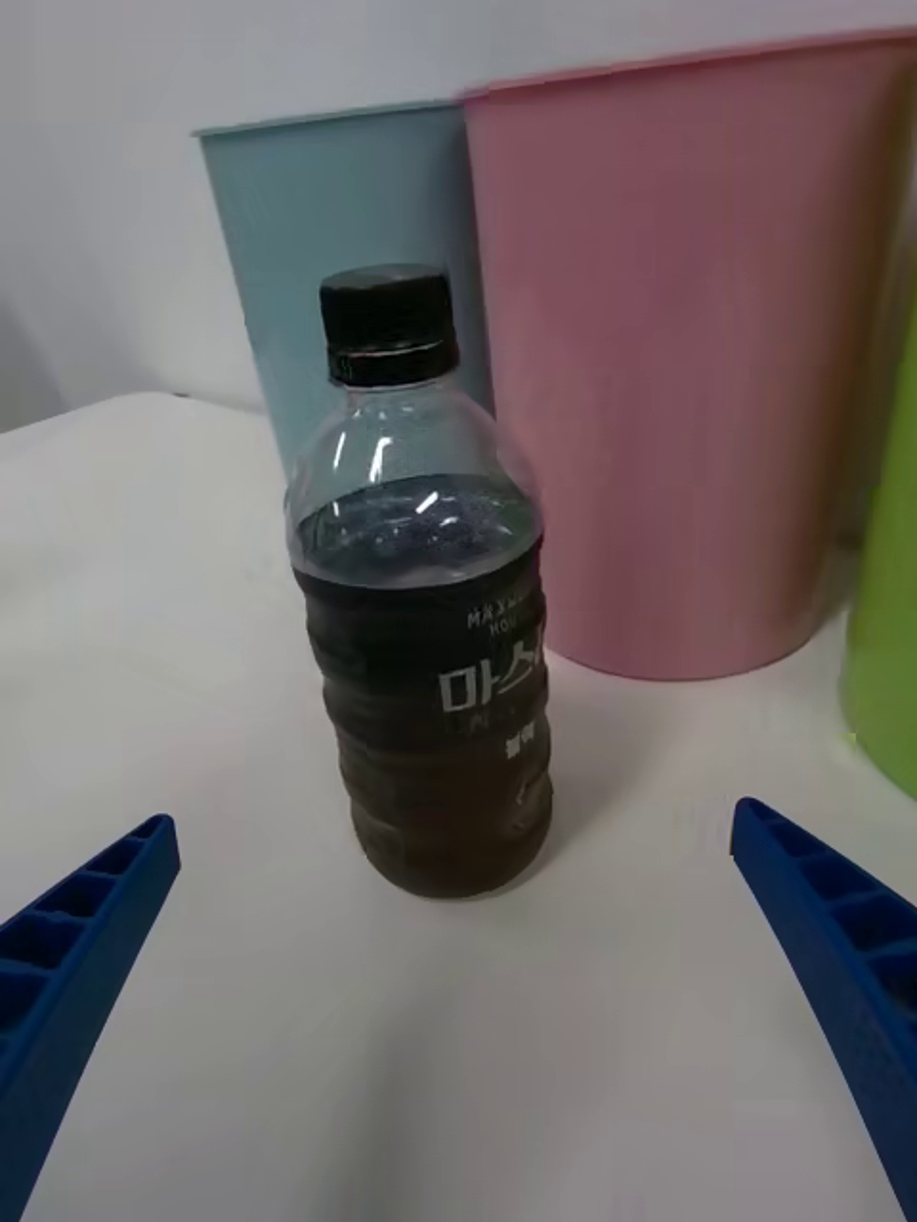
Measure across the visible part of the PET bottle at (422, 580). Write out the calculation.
True size ≈ 6.2 cm
Endpoints: (305, 608), (540, 553)
Apparent size = √((540 - 305)² + (608 - 553)²) = 241 px
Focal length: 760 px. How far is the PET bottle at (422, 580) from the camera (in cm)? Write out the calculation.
Distance from the camera = focal length × true size / apparent size = 760 × 6.2 / 241 = 19.6 cm
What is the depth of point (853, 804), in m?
0.255
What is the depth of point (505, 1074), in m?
0.194
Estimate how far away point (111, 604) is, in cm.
43.4
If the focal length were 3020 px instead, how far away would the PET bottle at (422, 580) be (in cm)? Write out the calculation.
Distance from the camera = focal length × true size / apparent size = 3020 × 6.2 / 241 = 77.7 cm
